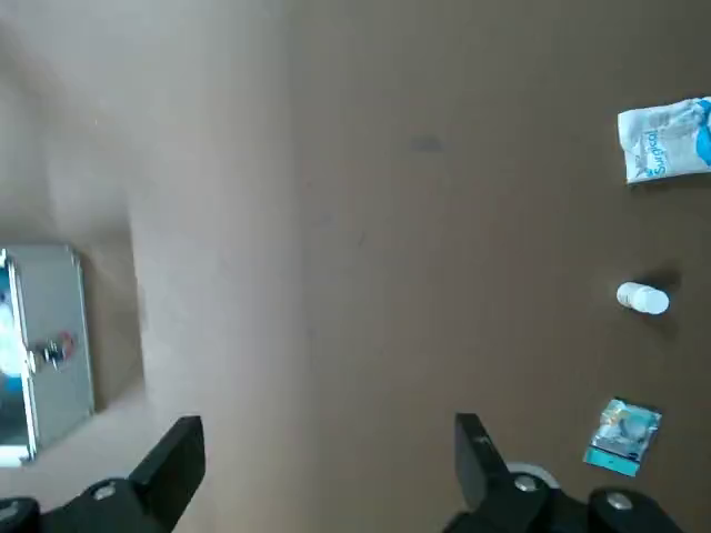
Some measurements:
Q1. How wide do my fingers need to spread to hold the white bottle? Tell me briefly.
A1. 3 cm wide.

Q2. How far does the white bottle lie from the point of view of this shot? Tell me briefly.
A2. Somewhere near 52 cm.

